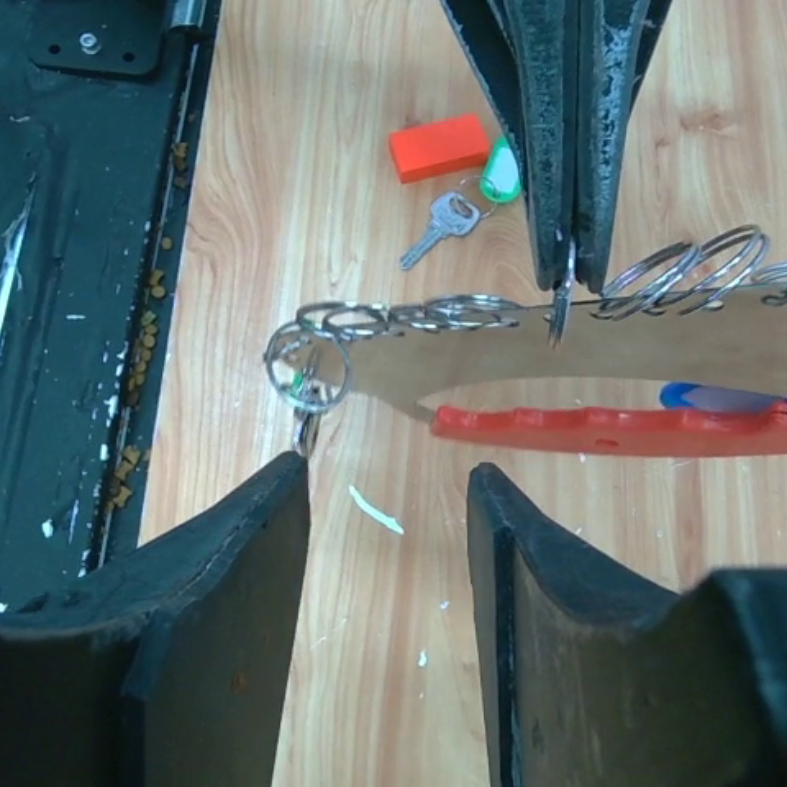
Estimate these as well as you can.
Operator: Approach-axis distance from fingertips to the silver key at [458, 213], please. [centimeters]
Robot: Close to 23.3 cm.
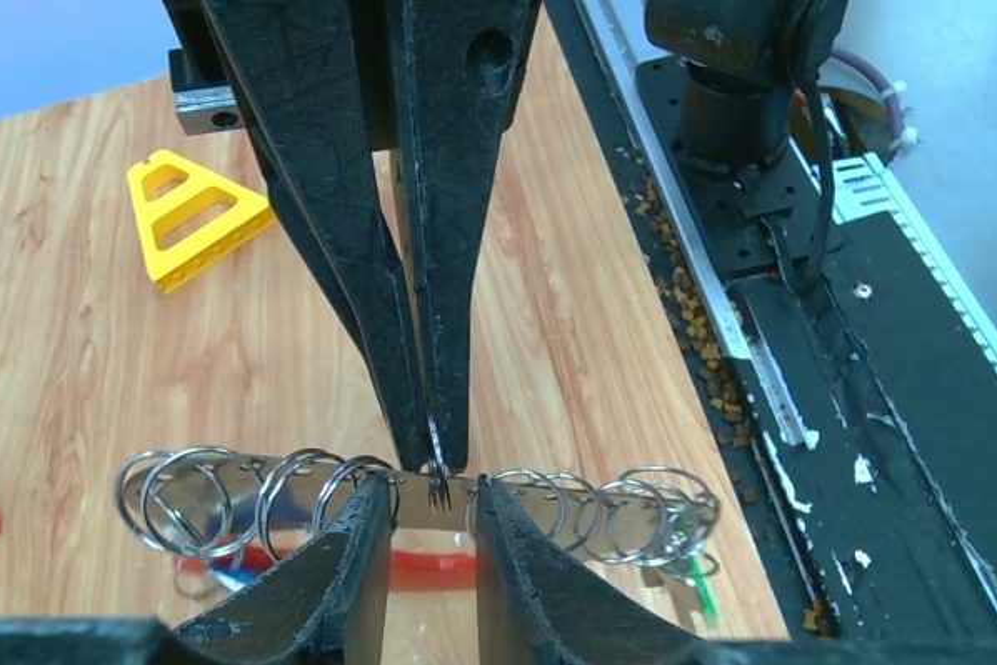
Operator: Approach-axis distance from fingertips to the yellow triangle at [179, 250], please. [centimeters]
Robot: Close to 30.9 cm.
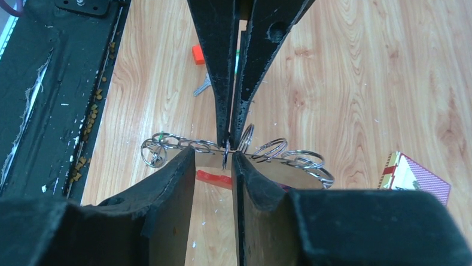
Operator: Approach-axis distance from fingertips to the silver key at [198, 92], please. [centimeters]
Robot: Close to 18.7 cm.
